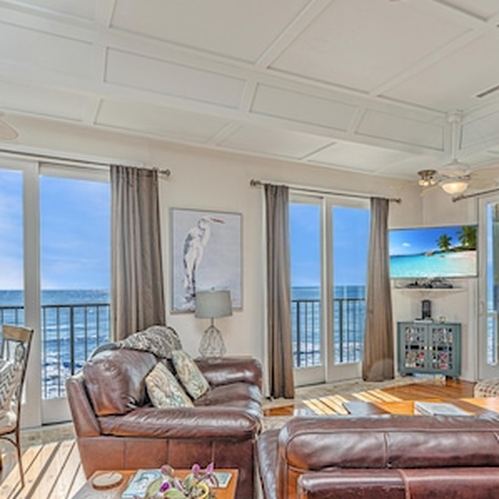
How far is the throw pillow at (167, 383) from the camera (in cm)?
266.0
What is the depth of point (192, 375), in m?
3.213
